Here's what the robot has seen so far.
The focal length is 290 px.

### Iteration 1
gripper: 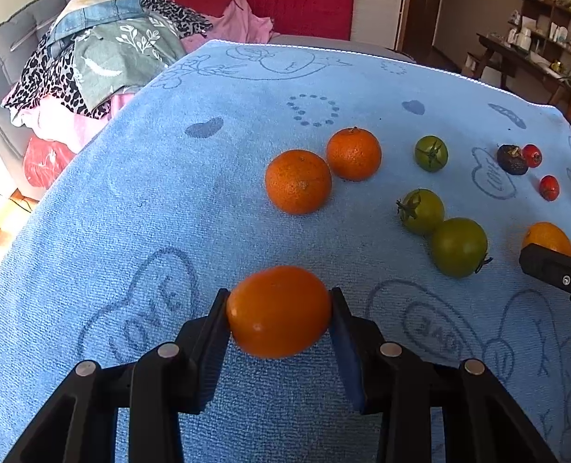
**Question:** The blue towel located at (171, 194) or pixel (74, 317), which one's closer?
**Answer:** pixel (74, 317)


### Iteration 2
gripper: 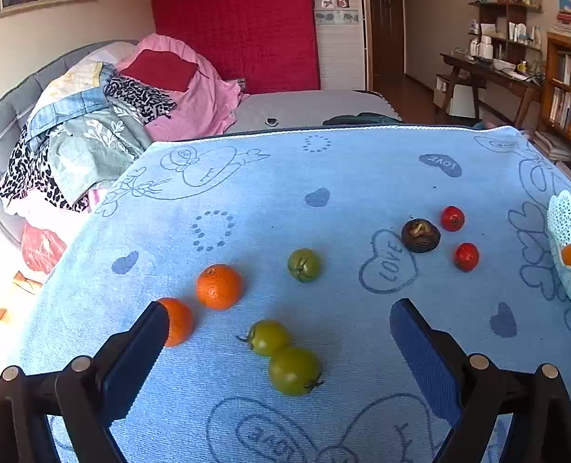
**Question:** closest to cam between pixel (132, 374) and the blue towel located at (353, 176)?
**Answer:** pixel (132, 374)

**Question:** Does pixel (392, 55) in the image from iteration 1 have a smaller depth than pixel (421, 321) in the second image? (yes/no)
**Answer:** no


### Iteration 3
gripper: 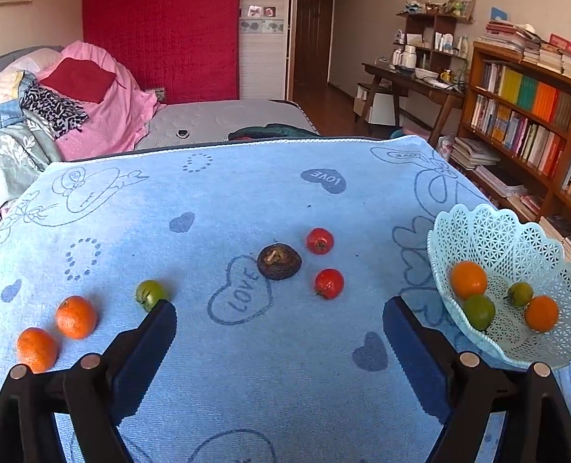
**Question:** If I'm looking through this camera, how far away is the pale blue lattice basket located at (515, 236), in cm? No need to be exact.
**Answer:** around 27 centimetres

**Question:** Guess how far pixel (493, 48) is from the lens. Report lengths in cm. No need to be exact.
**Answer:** around 103 centimetres

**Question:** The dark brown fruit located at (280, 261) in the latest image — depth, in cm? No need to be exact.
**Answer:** around 26 centimetres

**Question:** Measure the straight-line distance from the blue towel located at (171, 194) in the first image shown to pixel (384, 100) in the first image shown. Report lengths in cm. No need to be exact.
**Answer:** around 25 centimetres

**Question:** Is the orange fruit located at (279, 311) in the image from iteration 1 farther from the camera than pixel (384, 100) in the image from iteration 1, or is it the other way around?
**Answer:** pixel (384, 100) in the image from iteration 1

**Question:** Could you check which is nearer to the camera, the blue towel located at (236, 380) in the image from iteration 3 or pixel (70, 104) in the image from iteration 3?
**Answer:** the blue towel located at (236, 380) in the image from iteration 3

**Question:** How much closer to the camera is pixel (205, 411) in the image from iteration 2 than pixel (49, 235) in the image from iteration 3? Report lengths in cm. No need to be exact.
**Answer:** 12 centimetres

